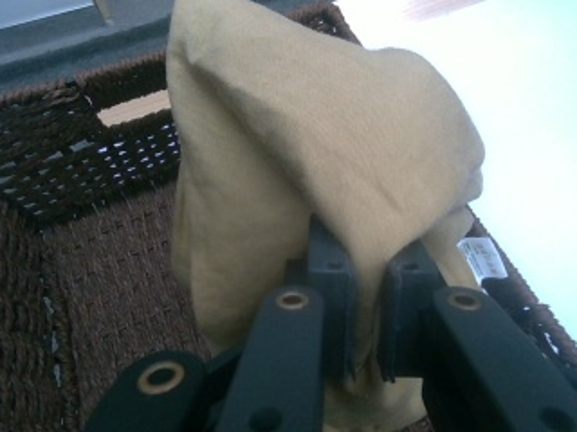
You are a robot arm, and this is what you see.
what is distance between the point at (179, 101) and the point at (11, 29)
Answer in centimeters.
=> 146.3
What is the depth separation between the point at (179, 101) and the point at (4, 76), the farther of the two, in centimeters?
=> 114.2
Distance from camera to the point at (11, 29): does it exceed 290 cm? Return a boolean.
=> False
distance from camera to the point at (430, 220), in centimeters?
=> 9.0
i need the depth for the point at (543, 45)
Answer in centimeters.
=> 41.9
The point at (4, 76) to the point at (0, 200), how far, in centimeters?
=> 124.4
